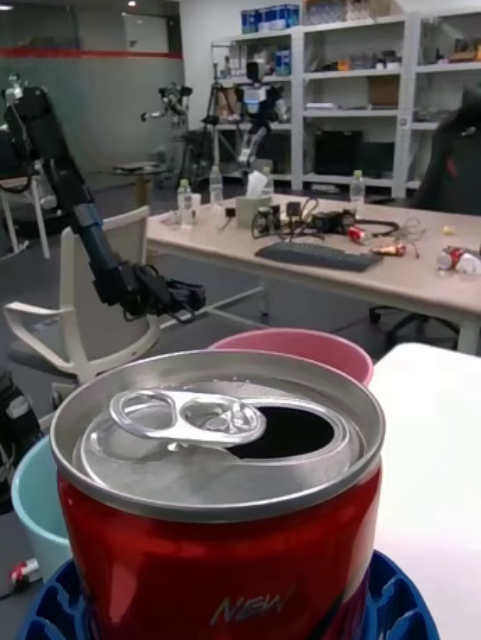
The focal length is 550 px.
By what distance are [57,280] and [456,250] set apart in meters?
3.354

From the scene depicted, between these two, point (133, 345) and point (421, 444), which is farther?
point (133, 345)

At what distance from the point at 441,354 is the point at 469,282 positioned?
2.460ft

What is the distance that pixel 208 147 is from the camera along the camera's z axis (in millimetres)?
7634

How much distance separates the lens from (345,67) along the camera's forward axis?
7046mm

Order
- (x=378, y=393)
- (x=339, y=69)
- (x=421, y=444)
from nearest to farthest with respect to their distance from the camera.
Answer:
(x=421, y=444)
(x=378, y=393)
(x=339, y=69)

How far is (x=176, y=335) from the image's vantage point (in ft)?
11.019

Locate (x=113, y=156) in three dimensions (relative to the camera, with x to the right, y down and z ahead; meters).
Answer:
(-1.725, -2.197, 7.646)

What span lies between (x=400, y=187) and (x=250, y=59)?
2.686 metres

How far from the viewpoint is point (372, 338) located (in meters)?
3.130

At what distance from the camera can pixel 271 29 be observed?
290.70 inches

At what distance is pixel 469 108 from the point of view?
2950 mm

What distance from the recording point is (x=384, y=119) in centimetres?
710.7

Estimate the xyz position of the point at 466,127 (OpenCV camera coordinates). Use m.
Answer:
(1.205, -1.019, 3.035)

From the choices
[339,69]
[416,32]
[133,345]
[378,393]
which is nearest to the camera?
[378,393]

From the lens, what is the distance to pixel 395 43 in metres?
6.766

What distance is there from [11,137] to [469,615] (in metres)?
0.706

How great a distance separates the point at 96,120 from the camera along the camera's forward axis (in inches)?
293.58

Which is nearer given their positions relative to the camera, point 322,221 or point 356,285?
point 356,285

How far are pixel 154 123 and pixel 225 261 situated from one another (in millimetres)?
6459

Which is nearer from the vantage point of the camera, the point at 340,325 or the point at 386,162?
the point at 340,325

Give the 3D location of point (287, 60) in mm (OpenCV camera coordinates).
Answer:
(611, -3333, 7417)

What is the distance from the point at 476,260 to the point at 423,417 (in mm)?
1104
